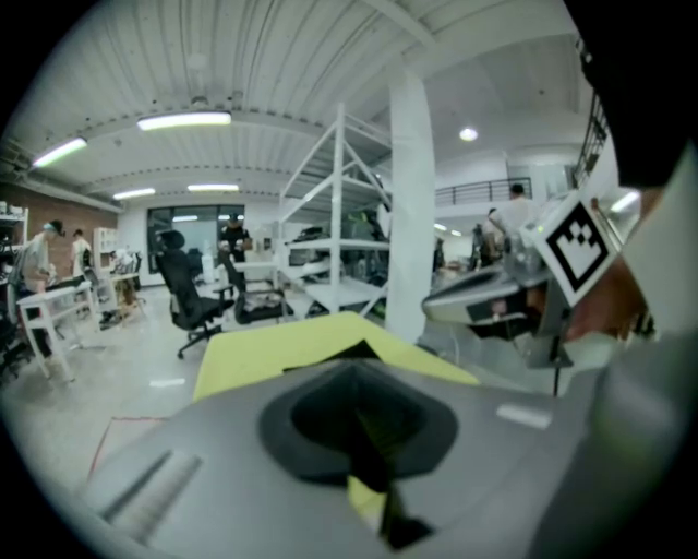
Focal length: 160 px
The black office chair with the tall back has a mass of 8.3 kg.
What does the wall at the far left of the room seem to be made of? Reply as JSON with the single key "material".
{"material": "brick"}
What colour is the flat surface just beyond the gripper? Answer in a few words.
Pale yellow-green
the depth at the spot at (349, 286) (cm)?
155.7 cm
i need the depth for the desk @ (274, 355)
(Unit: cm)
44.7 cm
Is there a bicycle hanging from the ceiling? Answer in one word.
No
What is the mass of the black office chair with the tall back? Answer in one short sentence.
The chair has a mass of 8.3 kg.
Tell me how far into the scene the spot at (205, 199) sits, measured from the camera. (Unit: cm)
385.4 cm
